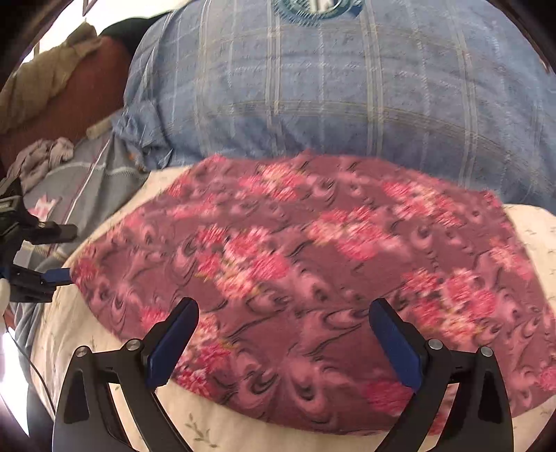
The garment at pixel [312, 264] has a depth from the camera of 16.8 centimeters.
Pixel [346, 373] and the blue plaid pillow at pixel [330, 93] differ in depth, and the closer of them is pixel [346, 373].
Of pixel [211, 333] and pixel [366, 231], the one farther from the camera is pixel [366, 231].
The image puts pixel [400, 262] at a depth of 15.8 centimeters.
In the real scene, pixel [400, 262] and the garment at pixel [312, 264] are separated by 7.5 centimeters, point to point.
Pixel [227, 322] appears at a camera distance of 13.5 centimeters.
